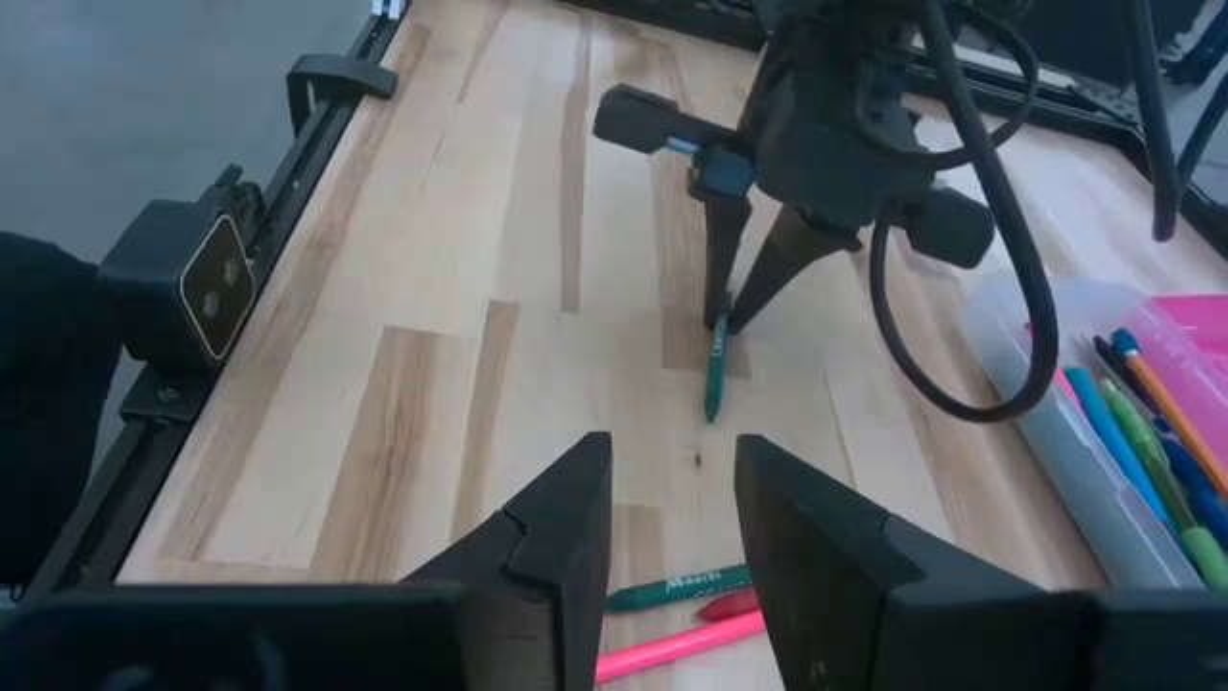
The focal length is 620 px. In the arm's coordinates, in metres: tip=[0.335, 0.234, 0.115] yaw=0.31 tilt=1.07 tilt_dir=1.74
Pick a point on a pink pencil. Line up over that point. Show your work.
Pink pencil: pixel (620, 663)
Where the gripper would land: (548, 653)
Gap right in the image: about 0.025 m
Gap up in the image: about -0.002 m
Image right, in the arm's axes = (cos(yaw), sin(yaw)) = (cos(0.31), sin(0.31)) = (0.952, 0.305)
Image up, in the arm's axes = (-sin(yaw), cos(yaw)) = (-0.305, 0.952)
Move = gap right * image right + gap up * image up = 0.025 * (0.952, 0.305) + (-0.002) * (-0.305, 0.952) = (0.024, 0.006) m
Target = tip + move = (0.335, 0.234) + (0.024, 0.006) = (0.359, 0.240) m
Length of the move = sqrt(0.024^2 + 0.006^2) = 0.025 m
Lined up already (within 0.02 m)? 0.025 >= 0.02, so no
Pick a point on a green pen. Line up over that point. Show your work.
Green pen: pixel (1200, 544)
Where the gripper would land: (548, 653)
Gap right in the image: about 0.293 m
Gap up in the image: about 0.059 m
Image right, in the arm's axes = (cos(yaw), sin(yaw)) = (cos(0.31), sin(0.31)) = (0.952, 0.305)
Image up, in the arm's axes = (-sin(yaw), cos(yaw)) = (-0.305, 0.952)
Move = gap right * image right + gap up * image up = 0.293 * (0.952, 0.305) + 0.059 * (-0.305, 0.952) = (0.261, 0.146) m
Target = tip + move = (0.335, 0.234) + (0.261, 0.146) = (0.596, 0.380) m
Length of the move = sqrt(0.261^2 + 0.146^2) = 0.299 m
Lined up already (within 0.02 m)? 0.299 >= 0.02, so no
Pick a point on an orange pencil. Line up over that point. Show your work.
Orange pencil: pixel (1123, 338)
Where the gripper would land: (548, 653)
Gap right in the image: about 0.347 m
Gap up in the image: about 0.201 m
Image right, in the arm's axes = (cos(yaw), sin(yaw)) = (cos(0.31), sin(0.31)) = (0.952, 0.305)
Image up, in the arm's axes = (-sin(yaw), cos(yaw)) = (-0.305, 0.952)
Move = gap right * image right + gap up * image up = 0.347 * (0.952, 0.305) + 0.201 * (-0.305, 0.952) = (0.269, 0.297) m
Target = tip + move = (0.335, 0.234) + (0.269, 0.297) = (0.604, 0.531) m
Length of the move = sqrt(0.269^2 + 0.297^2) = 0.401 m
Lined up already (within 0.02 m)? 0.401 >= 0.02, so no
